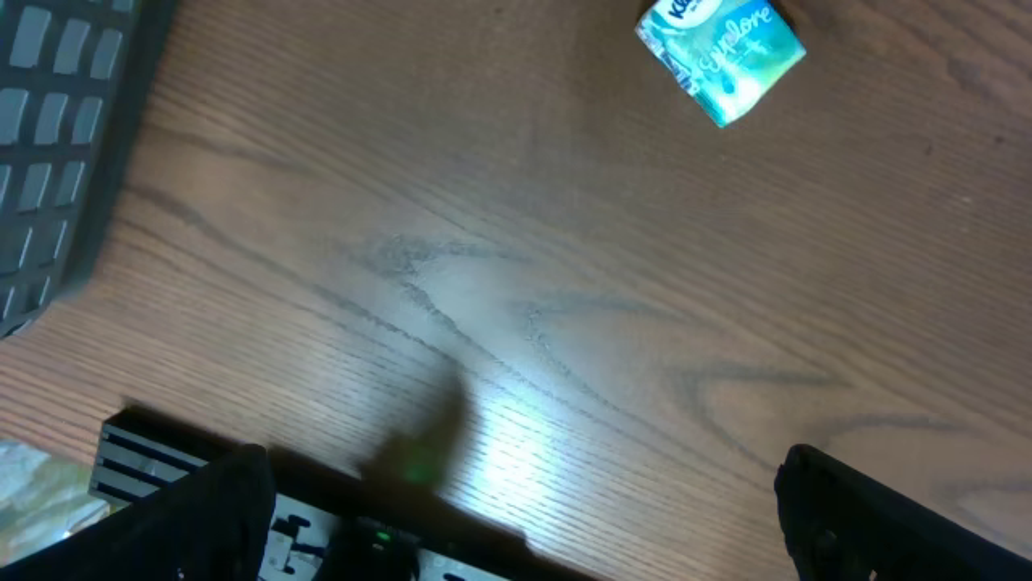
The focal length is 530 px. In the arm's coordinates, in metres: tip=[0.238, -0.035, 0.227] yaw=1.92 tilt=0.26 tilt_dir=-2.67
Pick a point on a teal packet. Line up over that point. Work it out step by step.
Teal packet: pixel (726, 45)
Where the gripper would land: (529, 269)
Offset right in the image ≈ 0.101 m
Offset up in the image ≈ 0.124 m
Image right, in the arm's axes = (cos(yaw), sin(yaw)) = (cos(1.92), sin(1.92)) = (-0.342, 0.940)
Image up, in the arm's axes = (-sin(yaw), cos(yaw)) = (-0.940, -0.342)
Move = offset right × image right + offset up × image up = 0.101 × (-0.342, 0.940) + 0.124 × (-0.940, -0.342) = (-0.151, 0.053) m
Target = tip + move = (0.238, -0.035) + (-0.151, 0.053) = (0.087, 0.018) m
Distance to move = √((-0.151)² + 0.053²) = 0.160 m
Already lined up (within 0.02 m)? 0.160 ≥ 0.02, so no
